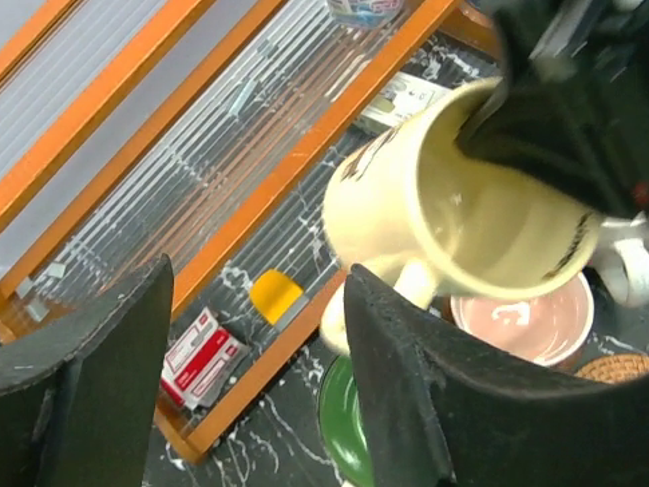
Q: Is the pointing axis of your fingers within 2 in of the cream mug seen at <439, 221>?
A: no
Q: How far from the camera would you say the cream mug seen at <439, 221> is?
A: 9.9 in
